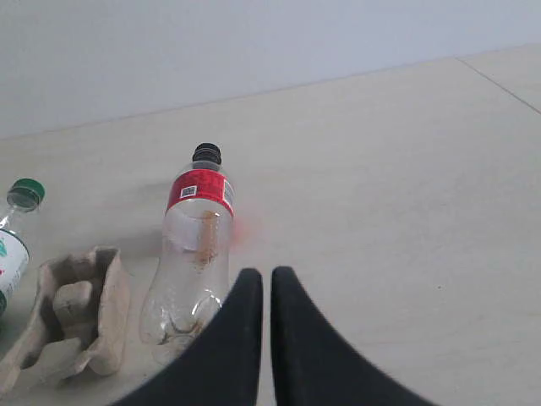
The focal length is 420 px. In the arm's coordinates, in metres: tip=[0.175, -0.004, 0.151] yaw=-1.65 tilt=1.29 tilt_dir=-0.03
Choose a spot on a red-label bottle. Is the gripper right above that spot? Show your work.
Red-label bottle: at (193, 245)
Going straight down, the gripper lands: below the picture
Offset right in the picture ~ -0.088 m
Offset up in the picture ~ 0.185 m
Picture right, in the arm's axes = (cos(yaw), sin(yaw)) = (cos(-1.65), sin(-1.65)) = (-0.079, -0.997)
Picture up, in the arm's axes = (-sin(yaw), cos(yaw)) = (0.997, -0.079)
Move = offset right * picture right + offset up * picture up = -0.088 * (-0.079, -0.997) + 0.185 * (0.997, -0.079) = (0.191, 0.073) m
Goal = tip + move = (0.175, -0.004) + (0.191, 0.073) = (0.366, 0.069) m
Length of the move = sqrt(0.191**2 + 0.073**2) = 0.204 m
Lined up (within 0.02 m)? 0.204 >= 0.02, so no
